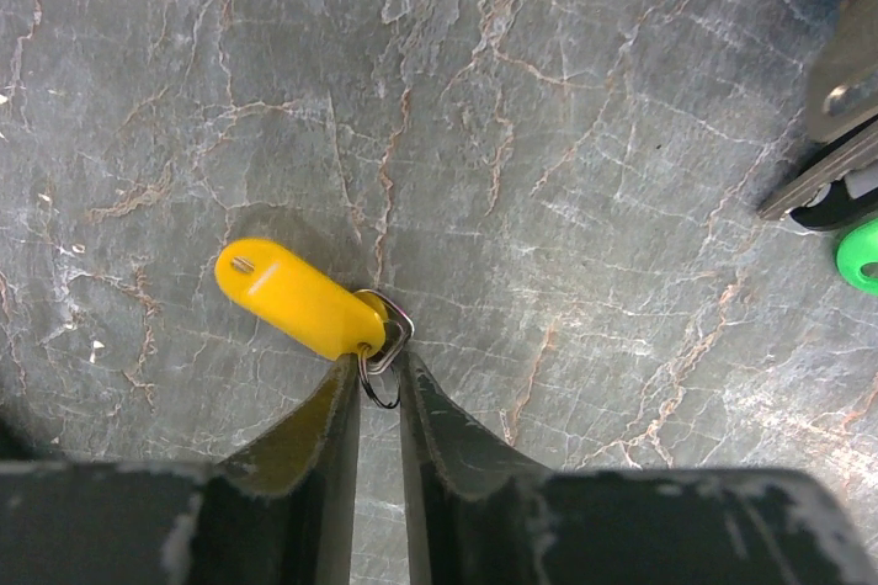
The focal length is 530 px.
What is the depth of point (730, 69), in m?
0.112
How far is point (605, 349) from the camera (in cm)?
14.2
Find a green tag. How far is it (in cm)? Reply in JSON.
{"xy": [871, 253], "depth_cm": 11.7}
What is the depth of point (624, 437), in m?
0.153
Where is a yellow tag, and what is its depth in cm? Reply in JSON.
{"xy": [298, 296], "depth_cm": 13.7}
